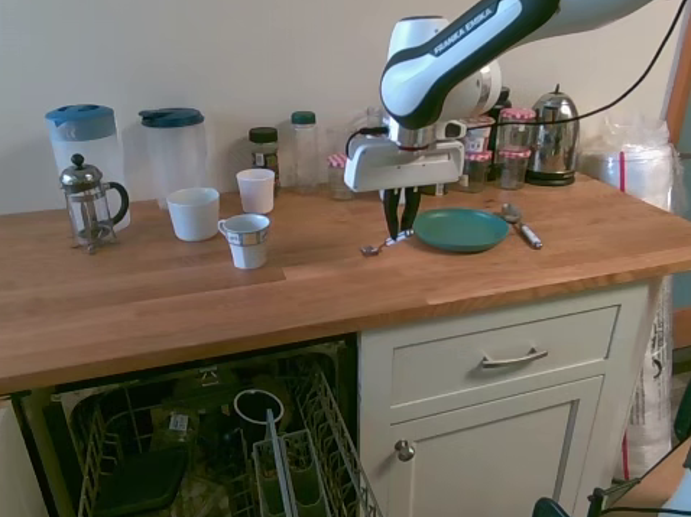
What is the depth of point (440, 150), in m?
0.905
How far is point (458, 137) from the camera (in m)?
0.891
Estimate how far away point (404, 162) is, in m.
0.893
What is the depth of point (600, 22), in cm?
60.8
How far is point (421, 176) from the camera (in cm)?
91.3
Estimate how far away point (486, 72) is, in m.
0.751
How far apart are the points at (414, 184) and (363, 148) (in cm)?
11.3
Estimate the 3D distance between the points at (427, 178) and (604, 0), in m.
0.390
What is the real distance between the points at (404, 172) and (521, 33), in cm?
32.5
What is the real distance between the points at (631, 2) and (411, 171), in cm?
39.3
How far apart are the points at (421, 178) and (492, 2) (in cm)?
33.9
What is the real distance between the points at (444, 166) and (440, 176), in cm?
1.8
